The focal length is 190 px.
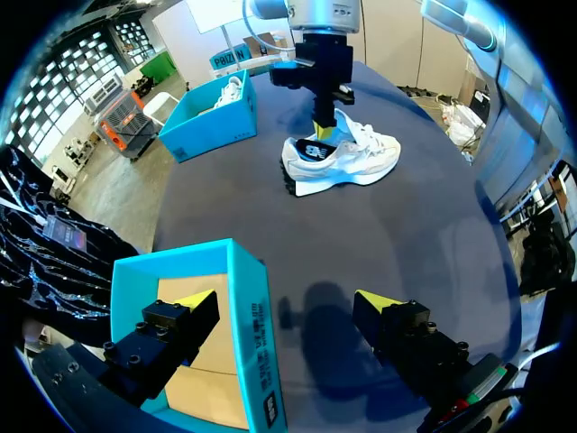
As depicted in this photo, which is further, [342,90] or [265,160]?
[265,160]

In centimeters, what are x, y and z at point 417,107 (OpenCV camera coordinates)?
(50.6, -43.7, 50.8)

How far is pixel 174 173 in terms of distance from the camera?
1.853ft

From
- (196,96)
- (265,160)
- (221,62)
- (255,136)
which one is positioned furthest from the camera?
(221,62)

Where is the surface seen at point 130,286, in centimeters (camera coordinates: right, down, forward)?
(-33.5, 14.0, 28.8)

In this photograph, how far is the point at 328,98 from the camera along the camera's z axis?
0.23m

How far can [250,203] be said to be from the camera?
0.43 m

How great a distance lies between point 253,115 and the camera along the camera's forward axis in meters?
0.56

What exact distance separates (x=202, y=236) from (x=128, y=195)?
2.57m

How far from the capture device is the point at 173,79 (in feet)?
13.97

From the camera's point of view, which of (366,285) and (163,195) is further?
(163,195)

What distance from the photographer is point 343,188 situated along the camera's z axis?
1.328 feet

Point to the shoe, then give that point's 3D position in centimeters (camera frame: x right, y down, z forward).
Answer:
(347, 158), at (11.7, -12.0, 34.0)

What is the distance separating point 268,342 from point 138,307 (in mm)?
298

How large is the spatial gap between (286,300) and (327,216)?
0.18 meters

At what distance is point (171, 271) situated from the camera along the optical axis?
1.073 ft

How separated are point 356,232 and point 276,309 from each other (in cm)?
21.1

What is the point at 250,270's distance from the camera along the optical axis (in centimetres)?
27.5
